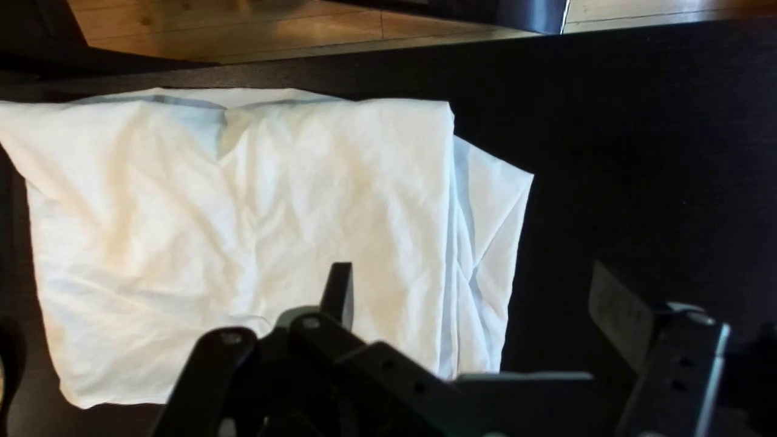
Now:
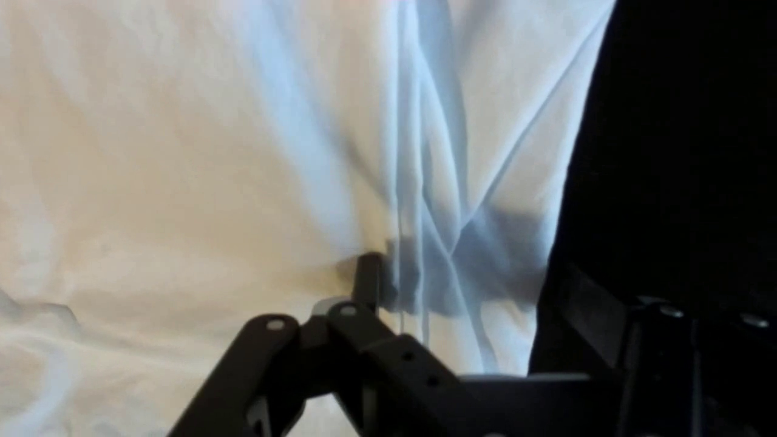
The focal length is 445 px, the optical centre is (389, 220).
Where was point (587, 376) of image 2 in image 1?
on the gripper
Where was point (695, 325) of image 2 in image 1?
on the gripper
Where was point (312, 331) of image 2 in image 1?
on the gripper
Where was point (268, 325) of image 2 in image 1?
on the gripper
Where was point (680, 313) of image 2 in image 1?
on the gripper
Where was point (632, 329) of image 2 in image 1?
on the gripper
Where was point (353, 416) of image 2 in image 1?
on the gripper
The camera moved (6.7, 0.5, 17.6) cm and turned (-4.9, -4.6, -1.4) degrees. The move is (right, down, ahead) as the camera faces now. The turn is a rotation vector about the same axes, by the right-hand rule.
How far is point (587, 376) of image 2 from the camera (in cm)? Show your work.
Match in image 1: it moves with the camera, so can't triangulate
Depth ≈ 9.7 cm
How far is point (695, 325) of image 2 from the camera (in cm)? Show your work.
Match in image 1: it moves with the camera, so can't triangulate
Depth ≈ 11.9 cm
